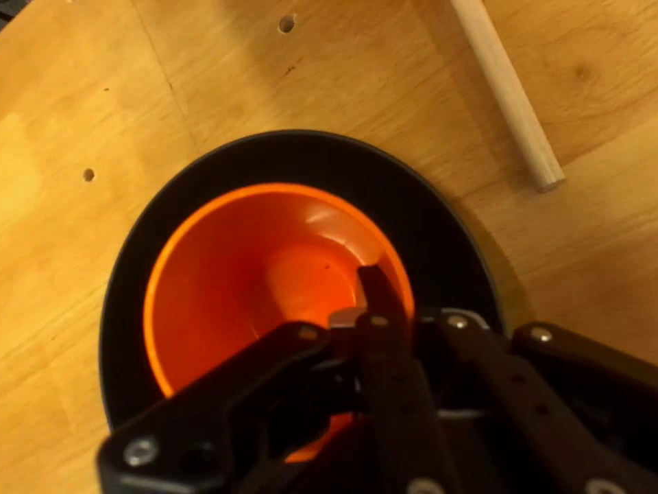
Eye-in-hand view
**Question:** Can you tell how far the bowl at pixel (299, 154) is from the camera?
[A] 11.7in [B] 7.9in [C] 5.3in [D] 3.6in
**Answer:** B

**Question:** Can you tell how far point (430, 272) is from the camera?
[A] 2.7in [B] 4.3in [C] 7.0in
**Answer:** C

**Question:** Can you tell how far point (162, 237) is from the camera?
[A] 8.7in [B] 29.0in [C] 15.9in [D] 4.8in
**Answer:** A

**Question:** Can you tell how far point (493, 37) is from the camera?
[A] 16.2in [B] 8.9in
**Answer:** B

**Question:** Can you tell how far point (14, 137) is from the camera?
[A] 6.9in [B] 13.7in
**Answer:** B

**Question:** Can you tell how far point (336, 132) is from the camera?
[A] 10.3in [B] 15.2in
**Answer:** A

